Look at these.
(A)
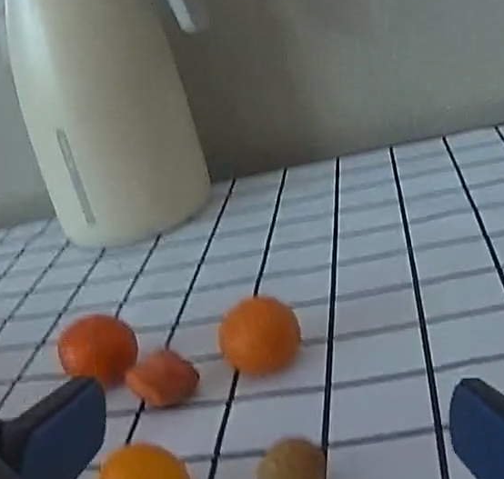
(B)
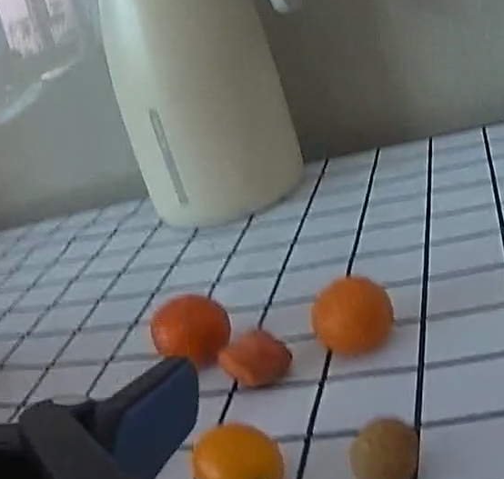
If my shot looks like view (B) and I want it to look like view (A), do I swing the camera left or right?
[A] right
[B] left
A
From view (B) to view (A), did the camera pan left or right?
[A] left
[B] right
B
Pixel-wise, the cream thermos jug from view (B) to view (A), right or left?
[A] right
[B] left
B
